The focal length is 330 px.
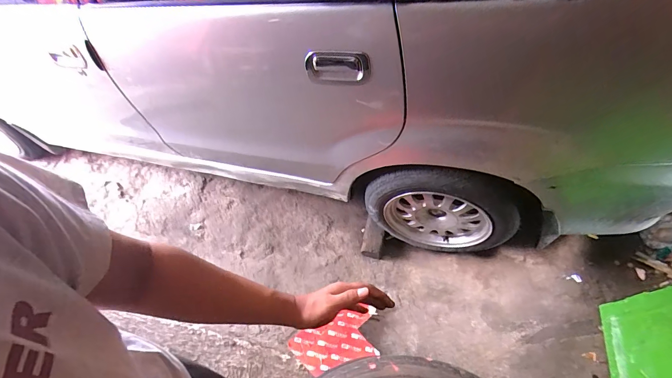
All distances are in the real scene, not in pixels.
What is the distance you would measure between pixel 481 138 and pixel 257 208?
1132mm

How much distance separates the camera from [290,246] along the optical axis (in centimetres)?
156.4

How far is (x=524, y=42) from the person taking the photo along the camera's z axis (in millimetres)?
734

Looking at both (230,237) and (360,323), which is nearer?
(360,323)

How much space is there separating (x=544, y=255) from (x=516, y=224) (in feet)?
1.216

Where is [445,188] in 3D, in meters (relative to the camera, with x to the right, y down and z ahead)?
(0.363, -0.001, 1.108)

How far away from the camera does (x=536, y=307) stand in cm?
131.5

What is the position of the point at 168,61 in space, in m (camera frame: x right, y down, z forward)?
(-0.633, -0.484, 1.266)

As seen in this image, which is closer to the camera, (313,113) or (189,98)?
(313,113)

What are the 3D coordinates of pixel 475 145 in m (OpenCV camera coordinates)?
(0.397, -0.125, 0.957)

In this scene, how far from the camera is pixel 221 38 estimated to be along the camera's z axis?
3.635 ft

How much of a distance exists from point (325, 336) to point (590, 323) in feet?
3.126

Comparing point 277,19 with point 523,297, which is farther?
point 523,297

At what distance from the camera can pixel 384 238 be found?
1.540m

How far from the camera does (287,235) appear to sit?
5.243 ft

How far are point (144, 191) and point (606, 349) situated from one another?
2.106 m

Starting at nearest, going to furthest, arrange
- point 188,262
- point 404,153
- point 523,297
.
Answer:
point 188,262 < point 404,153 < point 523,297

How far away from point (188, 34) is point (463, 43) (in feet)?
2.888

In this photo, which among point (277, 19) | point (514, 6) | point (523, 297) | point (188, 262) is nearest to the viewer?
point (188, 262)

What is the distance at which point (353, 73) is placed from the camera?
85.9 cm

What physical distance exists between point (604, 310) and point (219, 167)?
1593mm

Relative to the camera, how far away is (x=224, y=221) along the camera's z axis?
1662mm

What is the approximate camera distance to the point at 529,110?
861 mm
